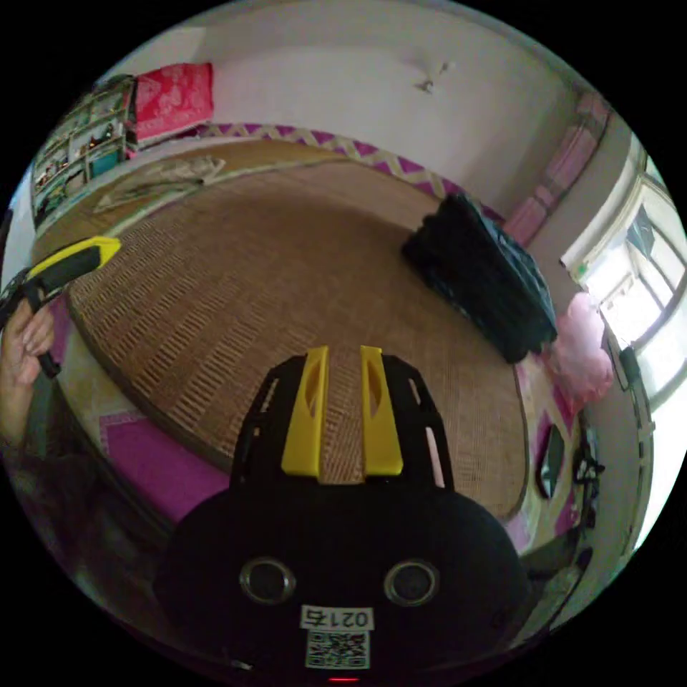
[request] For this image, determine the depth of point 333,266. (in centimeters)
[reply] 37.8
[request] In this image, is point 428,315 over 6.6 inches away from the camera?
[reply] Yes.
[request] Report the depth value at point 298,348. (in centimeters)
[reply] 26.2
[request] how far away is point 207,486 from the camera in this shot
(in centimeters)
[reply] 15.6
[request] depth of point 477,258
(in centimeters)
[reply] 37.9
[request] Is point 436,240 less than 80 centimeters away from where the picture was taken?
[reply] Yes.
